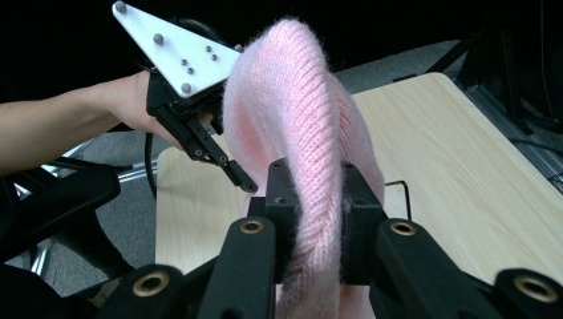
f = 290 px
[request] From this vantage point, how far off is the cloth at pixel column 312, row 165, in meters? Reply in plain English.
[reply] From where the picture was taken, the cloth at pixel column 312, row 165 is about 0.079 meters away.
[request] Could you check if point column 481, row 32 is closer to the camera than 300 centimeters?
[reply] yes
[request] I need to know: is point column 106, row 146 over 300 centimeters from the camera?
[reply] no
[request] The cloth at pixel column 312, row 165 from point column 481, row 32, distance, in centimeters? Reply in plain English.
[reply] The segment joining the cloth at pixel column 312, row 165 and point column 481, row 32 has a length of 172.7 centimeters.
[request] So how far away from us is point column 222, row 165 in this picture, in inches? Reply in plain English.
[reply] Point column 222, row 165 appears at a camera distance of 10.3 inches.
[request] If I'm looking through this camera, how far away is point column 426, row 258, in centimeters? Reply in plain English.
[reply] Relative to the camera, point column 426, row 258 sits at a depth of 6.0 centimeters.
